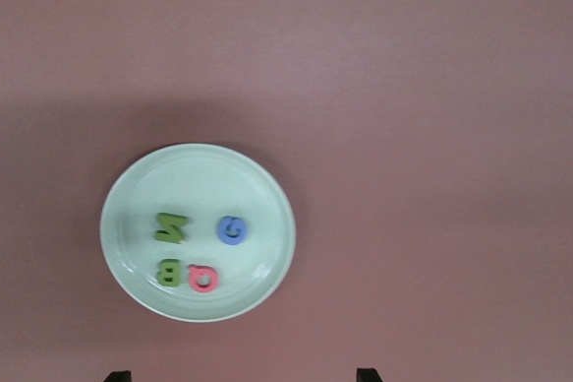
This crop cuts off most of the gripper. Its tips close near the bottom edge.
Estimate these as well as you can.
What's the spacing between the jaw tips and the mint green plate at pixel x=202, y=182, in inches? Around 10.3 in, I'd say.
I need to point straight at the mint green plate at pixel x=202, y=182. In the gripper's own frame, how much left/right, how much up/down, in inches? It's 2.2 in left and 3.5 in up.
